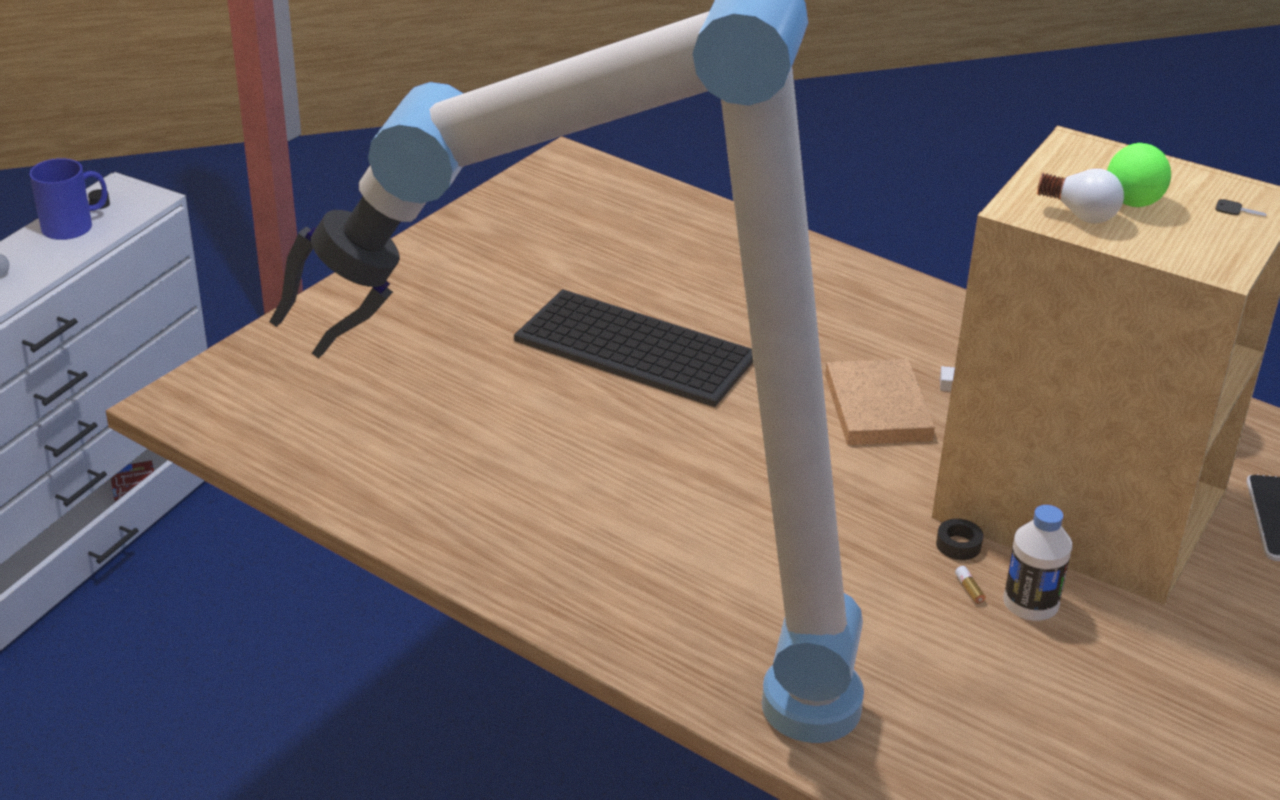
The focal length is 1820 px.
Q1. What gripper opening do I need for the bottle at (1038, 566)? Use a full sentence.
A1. The real width of the bottle at (1038, 566) is roughly 0.06m.

